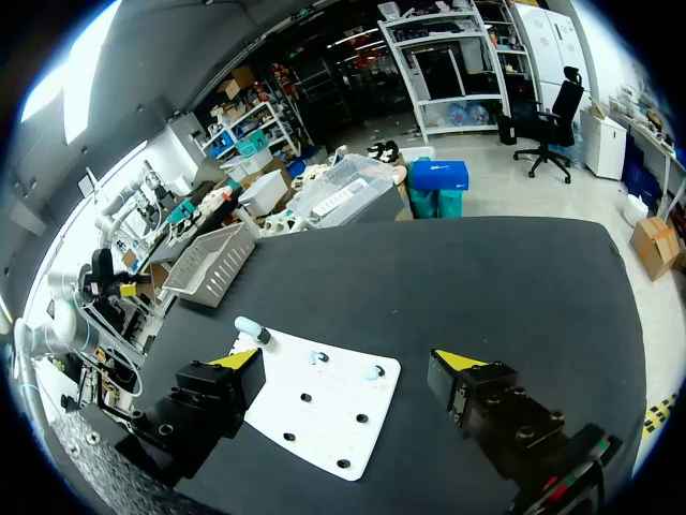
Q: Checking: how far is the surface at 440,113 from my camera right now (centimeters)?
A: 226.7 cm
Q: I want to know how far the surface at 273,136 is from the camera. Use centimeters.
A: 313.8 cm
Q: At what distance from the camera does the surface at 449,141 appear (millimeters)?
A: 2344 mm
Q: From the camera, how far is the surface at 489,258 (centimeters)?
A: 29.2 cm
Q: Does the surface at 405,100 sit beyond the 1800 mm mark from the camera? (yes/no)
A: yes
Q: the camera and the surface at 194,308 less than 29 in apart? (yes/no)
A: yes
